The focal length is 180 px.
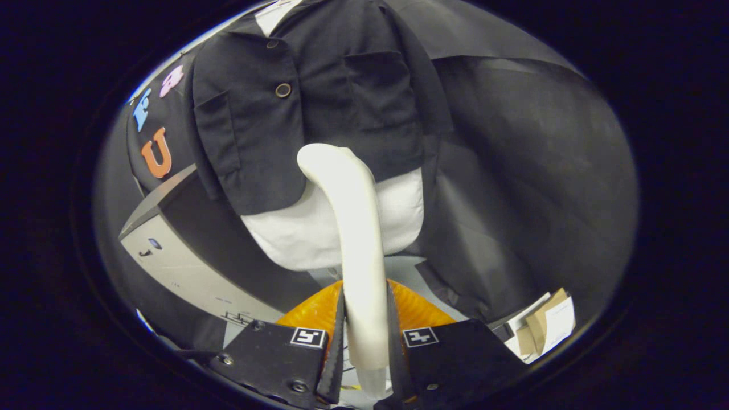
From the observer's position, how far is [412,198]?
0.281 m

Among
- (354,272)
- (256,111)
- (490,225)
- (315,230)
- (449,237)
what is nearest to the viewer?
(354,272)

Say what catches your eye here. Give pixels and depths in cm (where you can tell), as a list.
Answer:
- white dummy torso (296, 233): 28.4 cm
- grey box (182, 256)
- steamer (359, 239): 12.4 cm
- short black jacket (319, 97): 18.1 cm

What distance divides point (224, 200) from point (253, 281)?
0.769 ft

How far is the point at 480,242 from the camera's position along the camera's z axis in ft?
2.153

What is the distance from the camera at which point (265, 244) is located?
28.9cm

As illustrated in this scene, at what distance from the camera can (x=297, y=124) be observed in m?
0.191

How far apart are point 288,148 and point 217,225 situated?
0.806 feet

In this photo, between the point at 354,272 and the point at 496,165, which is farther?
the point at 496,165

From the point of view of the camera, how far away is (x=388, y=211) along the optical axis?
0.281 meters

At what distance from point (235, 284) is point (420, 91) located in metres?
0.540

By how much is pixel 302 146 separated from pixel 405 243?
0.255 metres

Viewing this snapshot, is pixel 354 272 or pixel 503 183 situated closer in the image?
pixel 354 272

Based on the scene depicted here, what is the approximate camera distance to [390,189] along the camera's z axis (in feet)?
0.867

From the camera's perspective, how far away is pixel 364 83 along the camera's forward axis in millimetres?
177

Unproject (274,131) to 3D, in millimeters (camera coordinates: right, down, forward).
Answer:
(-122, -112, 191)

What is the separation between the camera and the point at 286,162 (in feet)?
0.714

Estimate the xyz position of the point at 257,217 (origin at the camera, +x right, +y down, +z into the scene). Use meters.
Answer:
(-0.181, 0.017, 0.255)
